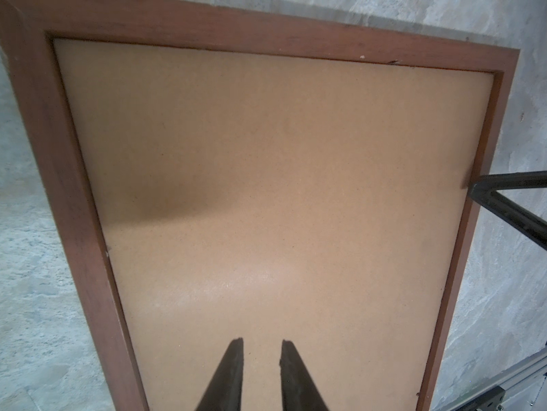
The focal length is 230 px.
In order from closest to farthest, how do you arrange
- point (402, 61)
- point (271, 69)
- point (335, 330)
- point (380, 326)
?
point (271, 69) < point (402, 61) < point (335, 330) < point (380, 326)

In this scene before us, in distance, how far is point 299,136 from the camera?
149 millimetres

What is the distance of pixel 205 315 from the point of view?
151 mm

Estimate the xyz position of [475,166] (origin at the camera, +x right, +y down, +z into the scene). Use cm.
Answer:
(19.2, -3.4, 22.8)

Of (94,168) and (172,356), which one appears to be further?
(172,356)

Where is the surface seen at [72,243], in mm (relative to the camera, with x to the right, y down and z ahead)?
(-99, 17, 108)

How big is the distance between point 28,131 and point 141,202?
5.1 centimetres

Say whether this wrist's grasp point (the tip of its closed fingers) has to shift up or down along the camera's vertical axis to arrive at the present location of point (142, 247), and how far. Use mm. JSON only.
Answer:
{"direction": "up", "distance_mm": 33}

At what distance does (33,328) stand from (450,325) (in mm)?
427

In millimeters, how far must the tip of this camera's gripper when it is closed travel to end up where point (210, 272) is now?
66

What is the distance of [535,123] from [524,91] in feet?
0.160

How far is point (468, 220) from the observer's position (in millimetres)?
241

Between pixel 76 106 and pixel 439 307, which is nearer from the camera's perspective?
pixel 76 106

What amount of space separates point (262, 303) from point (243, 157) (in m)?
0.101

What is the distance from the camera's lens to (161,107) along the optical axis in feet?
0.373

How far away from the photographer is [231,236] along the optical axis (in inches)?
5.69

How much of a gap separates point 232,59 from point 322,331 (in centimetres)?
20.5

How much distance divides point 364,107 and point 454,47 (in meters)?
0.083

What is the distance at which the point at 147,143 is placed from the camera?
0.115 m

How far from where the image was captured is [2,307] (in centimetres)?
11.0

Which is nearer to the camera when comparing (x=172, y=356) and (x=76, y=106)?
(x=76, y=106)

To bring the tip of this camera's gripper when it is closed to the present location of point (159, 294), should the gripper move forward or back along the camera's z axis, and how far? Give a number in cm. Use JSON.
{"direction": "forward", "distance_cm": 4.4}

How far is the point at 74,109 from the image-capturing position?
103 mm

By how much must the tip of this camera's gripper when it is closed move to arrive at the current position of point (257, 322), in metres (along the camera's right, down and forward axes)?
(-0.007, 0.028, 0.079)

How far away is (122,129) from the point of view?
0.362 ft

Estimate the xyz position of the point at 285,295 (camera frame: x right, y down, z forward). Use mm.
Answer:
(9, 65, 176)

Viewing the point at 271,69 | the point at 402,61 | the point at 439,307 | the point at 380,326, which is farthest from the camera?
the point at 439,307
